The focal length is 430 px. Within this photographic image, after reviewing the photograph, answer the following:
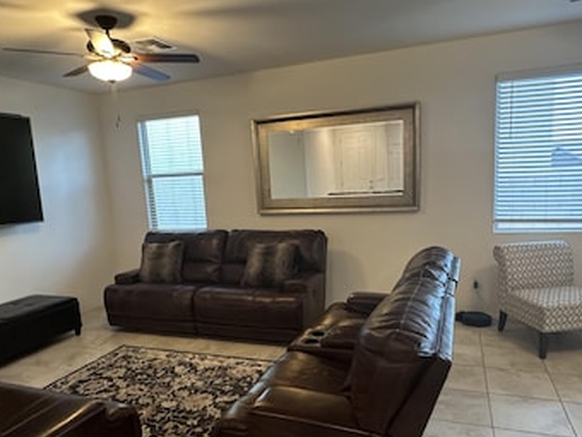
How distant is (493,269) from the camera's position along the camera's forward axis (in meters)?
4.14

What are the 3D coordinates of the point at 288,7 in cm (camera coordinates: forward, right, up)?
(310, -2, 140)

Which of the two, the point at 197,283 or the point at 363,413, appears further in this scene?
the point at 197,283

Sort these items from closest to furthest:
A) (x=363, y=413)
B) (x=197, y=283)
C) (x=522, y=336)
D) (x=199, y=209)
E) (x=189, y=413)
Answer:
(x=363, y=413)
(x=189, y=413)
(x=522, y=336)
(x=197, y=283)
(x=199, y=209)

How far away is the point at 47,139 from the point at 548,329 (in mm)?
5145

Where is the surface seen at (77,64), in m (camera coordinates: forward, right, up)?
(4.19, -1.99, 1.40)

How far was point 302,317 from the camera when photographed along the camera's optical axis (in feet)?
12.2

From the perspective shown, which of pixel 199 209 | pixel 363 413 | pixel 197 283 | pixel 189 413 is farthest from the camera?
pixel 199 209

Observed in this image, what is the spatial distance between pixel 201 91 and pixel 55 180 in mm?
1900

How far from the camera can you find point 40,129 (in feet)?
15.6

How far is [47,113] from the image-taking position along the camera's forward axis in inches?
191

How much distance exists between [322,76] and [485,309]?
285 centimetres

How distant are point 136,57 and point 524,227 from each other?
3.63 meters

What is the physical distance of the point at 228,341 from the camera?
3932 mm

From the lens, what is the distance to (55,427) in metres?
1.64

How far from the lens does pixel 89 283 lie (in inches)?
207

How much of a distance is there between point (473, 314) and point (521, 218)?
1.00 m

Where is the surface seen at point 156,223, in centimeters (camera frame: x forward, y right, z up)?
(553, -171, -10)

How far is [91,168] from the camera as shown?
539 cm

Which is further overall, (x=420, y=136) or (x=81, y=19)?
(x=420, y=136)

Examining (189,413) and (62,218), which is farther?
(62,218)

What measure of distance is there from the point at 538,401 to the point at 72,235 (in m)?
4.86

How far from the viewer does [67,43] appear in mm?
3535
